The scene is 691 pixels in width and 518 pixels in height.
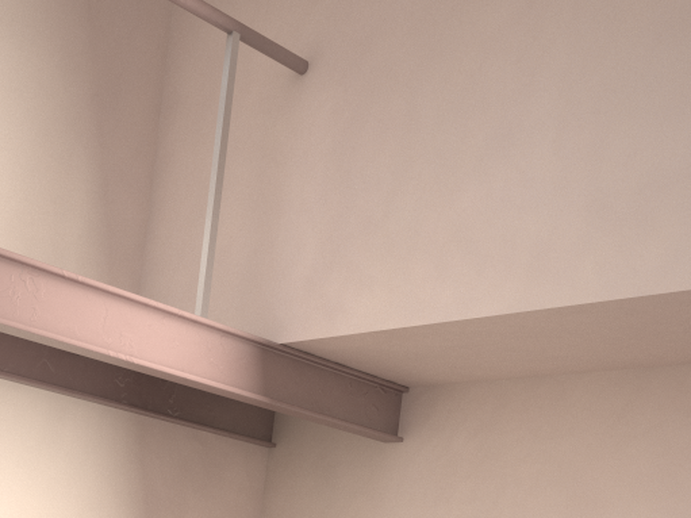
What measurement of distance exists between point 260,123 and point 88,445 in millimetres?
1290

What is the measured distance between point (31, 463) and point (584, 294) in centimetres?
203

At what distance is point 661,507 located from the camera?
385 centimetres

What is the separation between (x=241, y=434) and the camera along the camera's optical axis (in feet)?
16.3

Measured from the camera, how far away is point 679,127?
3.44 m

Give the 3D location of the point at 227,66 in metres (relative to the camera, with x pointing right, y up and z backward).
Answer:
(-0.38, 0.59, -4.29)

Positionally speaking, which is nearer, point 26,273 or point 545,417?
point 26,273

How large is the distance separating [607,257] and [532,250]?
0.83 feet

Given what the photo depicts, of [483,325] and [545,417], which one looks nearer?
[483,325]

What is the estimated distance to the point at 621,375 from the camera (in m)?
4.11

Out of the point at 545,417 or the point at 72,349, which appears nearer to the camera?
the point at 72,349

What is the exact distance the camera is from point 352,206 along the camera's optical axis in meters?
4.20

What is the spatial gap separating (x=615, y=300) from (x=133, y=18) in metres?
2.46

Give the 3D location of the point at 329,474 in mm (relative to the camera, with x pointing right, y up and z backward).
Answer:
(-57, -825, -4860)

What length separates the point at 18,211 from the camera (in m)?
4.54

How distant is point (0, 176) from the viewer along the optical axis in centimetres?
452

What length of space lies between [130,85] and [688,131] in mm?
2345

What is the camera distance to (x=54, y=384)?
4403 millimetres

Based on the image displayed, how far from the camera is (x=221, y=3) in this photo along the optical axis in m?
5.00

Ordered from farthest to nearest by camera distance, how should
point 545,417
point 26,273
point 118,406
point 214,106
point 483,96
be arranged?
point 214,106 > point 118,406 > point 545,417 > point 483,96 > point 26,273

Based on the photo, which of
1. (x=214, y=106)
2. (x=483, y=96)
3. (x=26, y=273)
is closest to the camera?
(x=26, y=273)

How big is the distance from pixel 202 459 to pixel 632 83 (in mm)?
2200

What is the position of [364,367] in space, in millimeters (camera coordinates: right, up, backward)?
(70, -375, -4461)
